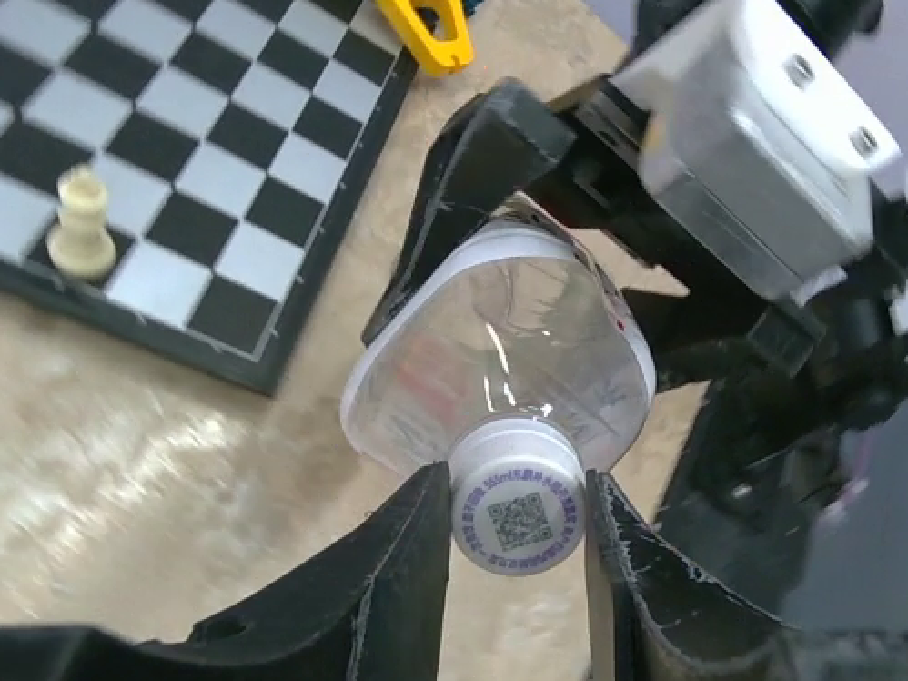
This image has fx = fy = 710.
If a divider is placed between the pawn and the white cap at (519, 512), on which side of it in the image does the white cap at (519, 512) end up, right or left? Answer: right
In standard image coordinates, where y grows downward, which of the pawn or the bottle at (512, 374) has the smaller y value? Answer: the pawn
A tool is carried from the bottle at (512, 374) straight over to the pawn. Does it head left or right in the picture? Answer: left
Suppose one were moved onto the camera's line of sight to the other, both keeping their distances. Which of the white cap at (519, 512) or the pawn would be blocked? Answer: the pawn
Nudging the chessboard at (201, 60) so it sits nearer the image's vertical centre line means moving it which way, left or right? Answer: right
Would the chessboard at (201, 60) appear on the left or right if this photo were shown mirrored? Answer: right
